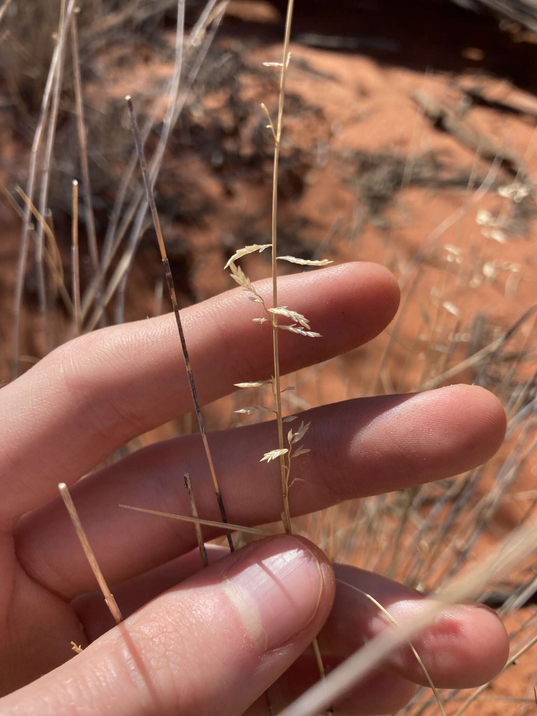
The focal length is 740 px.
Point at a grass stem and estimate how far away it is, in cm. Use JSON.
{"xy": [90, 553], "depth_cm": 11.2}
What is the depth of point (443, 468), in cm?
14.3
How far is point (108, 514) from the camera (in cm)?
15.4
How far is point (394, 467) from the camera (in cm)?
14.4
